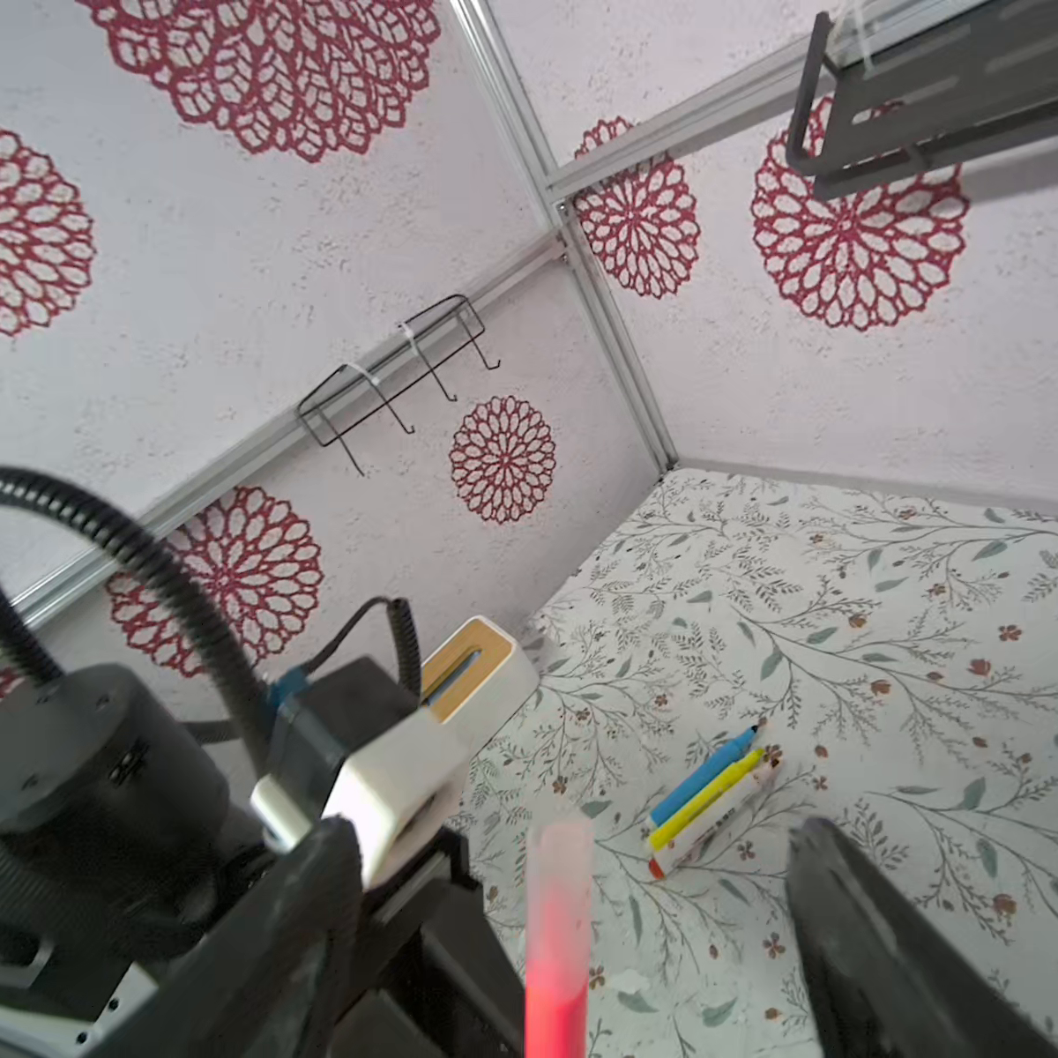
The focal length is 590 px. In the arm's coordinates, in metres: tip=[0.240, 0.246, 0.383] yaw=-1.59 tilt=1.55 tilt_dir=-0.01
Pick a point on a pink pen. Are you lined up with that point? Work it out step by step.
Pink pen: pixel (567, 945)
Spot straight below the gripper: below the picture
Gap right in the picture ~ -0.025 m
Gap up in the picture ~ 0.015 m
Picture right, in the arm's axes = (cos(yaw), sin(yaw)) = (cos(-1.59), sin(-1.59)) = (-0.019, -1.000)
Picture up, in the arm's axes = (-sin(yaw), cos(yaw)) = (1.000, -0.019)
Move = gap right * picture right + gap up * picture up = -0.025 * (-0.019, -1.000) + 0.015 * (1.000, -0.019) = (0.015, 0.025) m
Goal = tip + move = (0.240, 0.246) + (0.015, 0.025) = (0.255, 0.271) m
Length of the move = sqrt(0.015**2 + 0.025**2) = 0.029 m
Lined up (within 0.02 m)? 0.029 >= 0.02, so no
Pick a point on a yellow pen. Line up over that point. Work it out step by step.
Yellow pen: pixel (743, 765)
Spot straight below the gripper: below the picture
Gap right in the picture ~ -0.019 m
Gap up in the picture ~ 0.281 m
Picture right, in the arm's axes = (cos(yaw), sin(yaw)) = (cos(-1.59), sin(-1.59)) = (-0.019, -1.000)
Picture up, in the arm's axes = (-sin(yaw), cos(yaw)) = (1.000, -0.019)
Move = gap right * picture right + gap up * picture up = -0.019 * (-0.019, -1.000) + 0.281 * (1.000, -0.019) = (0.281, 0.014) m
Goal = tip + move = (0.240, 0.246) + (0.281, 0.014) = (0.521, 0.260) m
Length of the move = sqrt(0.281**2 + 0.014**2) = 0.281 m
Lined up to begin with (within 0.02 m)? 0.281 >= 0.02, so no
